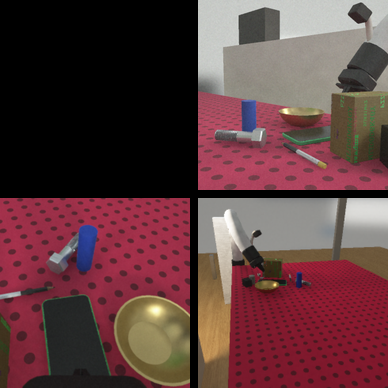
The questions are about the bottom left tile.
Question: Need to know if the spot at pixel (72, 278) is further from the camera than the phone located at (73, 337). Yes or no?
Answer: Yes

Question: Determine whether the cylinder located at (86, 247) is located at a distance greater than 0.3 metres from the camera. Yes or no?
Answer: No

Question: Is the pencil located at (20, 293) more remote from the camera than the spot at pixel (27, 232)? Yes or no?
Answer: No

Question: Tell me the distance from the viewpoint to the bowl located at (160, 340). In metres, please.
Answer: The bowl located at (160, 340) sits about 0.254 metres away.

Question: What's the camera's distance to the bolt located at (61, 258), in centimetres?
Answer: Around 27.6 centimetres.

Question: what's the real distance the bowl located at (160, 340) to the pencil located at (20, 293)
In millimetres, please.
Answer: Approximately 218 millimetres.

